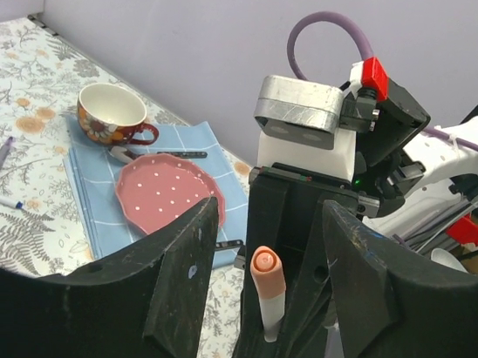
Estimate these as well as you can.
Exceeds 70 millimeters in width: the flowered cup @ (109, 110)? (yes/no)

Yes

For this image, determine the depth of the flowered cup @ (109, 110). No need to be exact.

Approx. 63 centimeters

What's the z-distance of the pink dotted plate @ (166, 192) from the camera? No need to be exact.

Approx. 61 centimeters

